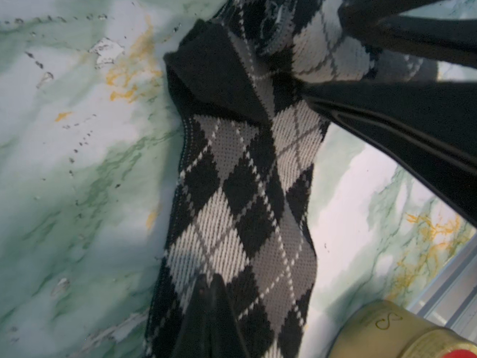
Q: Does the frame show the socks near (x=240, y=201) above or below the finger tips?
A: above
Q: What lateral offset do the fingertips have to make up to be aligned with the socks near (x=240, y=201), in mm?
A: right: 16 millimetres
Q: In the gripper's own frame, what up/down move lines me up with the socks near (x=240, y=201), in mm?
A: up: 21 millimetres
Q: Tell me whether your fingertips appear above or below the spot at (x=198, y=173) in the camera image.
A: below
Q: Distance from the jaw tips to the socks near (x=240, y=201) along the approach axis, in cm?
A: 2.2 centimetres
